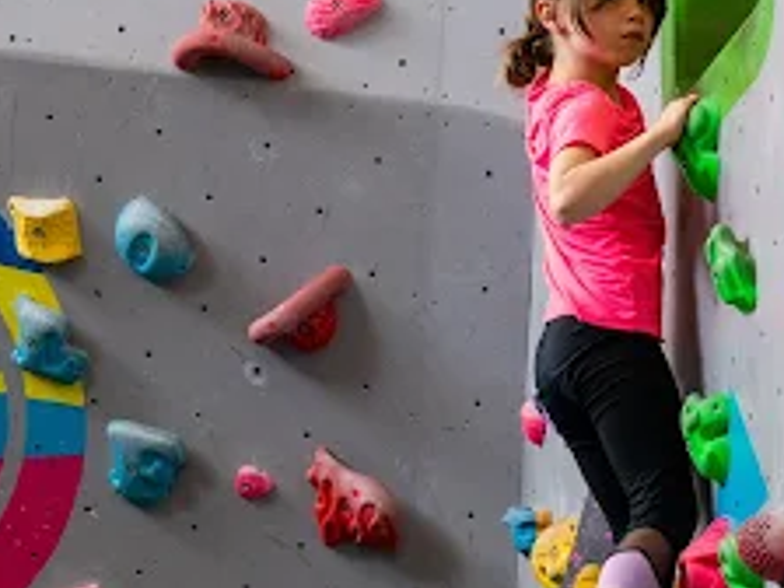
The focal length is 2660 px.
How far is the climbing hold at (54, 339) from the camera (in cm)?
421.5
